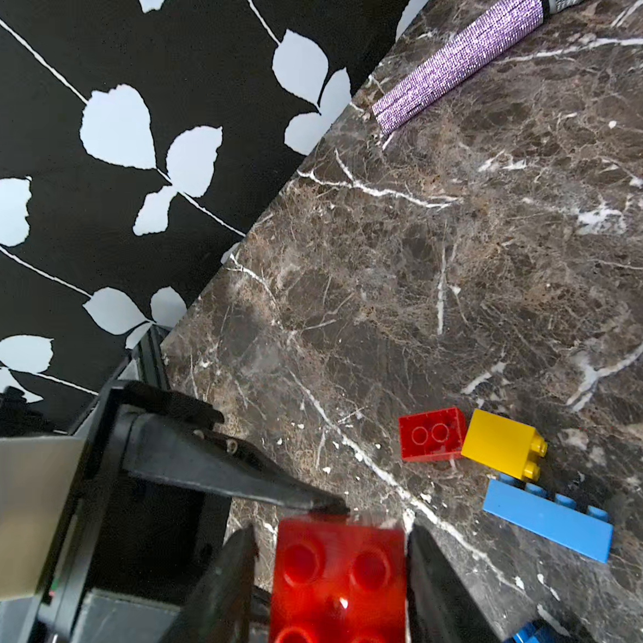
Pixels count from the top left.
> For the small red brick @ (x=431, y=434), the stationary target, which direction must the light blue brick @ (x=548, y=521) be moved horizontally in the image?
Left.
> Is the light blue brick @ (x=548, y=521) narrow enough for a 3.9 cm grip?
Yes.
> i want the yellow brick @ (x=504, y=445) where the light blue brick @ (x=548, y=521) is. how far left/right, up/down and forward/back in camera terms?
Right 1 cm / down 3 cm / back 3 cm.
